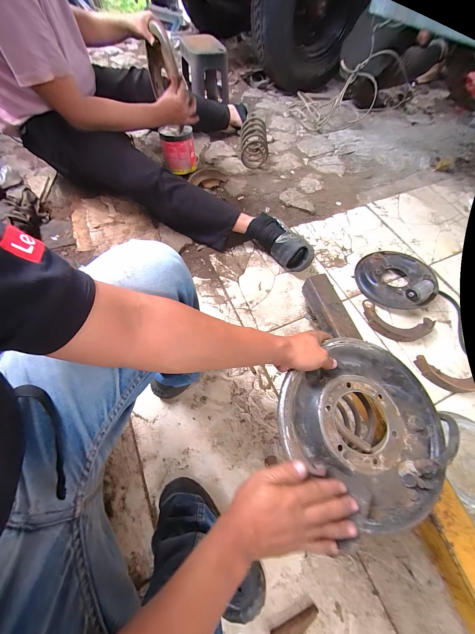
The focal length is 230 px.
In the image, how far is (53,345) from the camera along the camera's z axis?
203 millimetres

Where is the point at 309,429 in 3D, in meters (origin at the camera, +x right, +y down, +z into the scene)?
(0.113, 0.176, 0.355)

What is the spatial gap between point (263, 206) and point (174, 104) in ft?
1.589

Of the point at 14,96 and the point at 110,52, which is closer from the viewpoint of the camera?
the point at 14,96

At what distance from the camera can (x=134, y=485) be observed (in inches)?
21.85

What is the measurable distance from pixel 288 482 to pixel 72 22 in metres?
1.240

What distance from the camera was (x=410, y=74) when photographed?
1219 mm

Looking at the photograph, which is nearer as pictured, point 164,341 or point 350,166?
point 164,341

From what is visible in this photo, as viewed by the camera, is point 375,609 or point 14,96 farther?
point 14,96

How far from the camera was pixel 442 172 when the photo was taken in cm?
111.9

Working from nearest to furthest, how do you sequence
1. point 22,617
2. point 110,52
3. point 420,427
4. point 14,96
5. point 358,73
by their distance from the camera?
point 22,617 → point 420,427 → point 14,96 → point 358,73 → point 110,52

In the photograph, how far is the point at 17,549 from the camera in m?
0.228

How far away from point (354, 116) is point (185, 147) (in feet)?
3.462

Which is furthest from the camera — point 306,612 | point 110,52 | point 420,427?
point 110,52

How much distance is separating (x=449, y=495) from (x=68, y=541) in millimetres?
623

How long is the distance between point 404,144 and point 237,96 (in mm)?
1075

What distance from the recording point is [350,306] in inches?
31.89

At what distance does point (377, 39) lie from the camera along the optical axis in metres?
1.093

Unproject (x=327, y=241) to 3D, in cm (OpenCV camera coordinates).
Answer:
(37.7, -31.5, 94.9)

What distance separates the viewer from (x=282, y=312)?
794 mm

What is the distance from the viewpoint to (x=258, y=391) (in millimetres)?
672

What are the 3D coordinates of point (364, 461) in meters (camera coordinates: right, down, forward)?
(0.192, 0.217, 0.341)

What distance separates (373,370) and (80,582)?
0.482 meters
